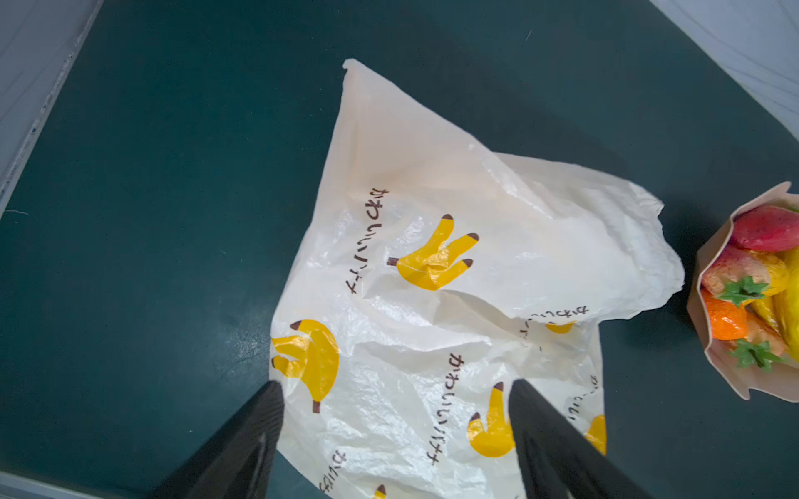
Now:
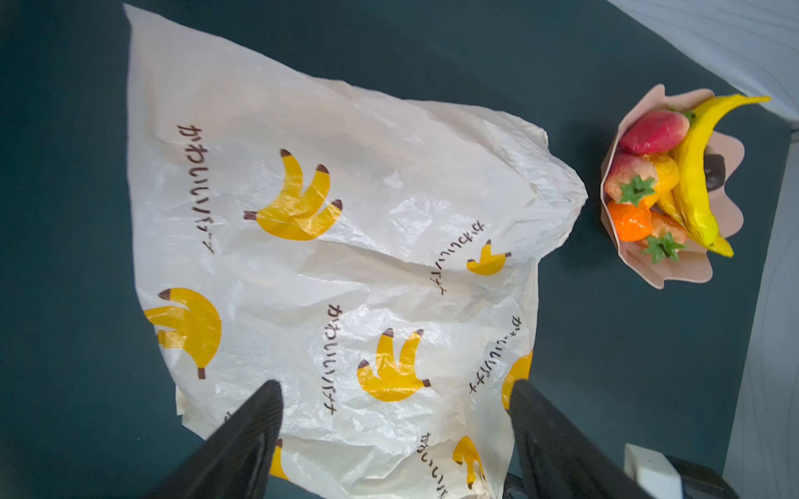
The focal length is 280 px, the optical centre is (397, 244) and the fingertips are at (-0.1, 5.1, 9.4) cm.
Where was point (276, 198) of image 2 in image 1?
[419, 249]
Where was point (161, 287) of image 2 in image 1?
[295, 318]
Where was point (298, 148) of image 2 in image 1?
[459, 214]
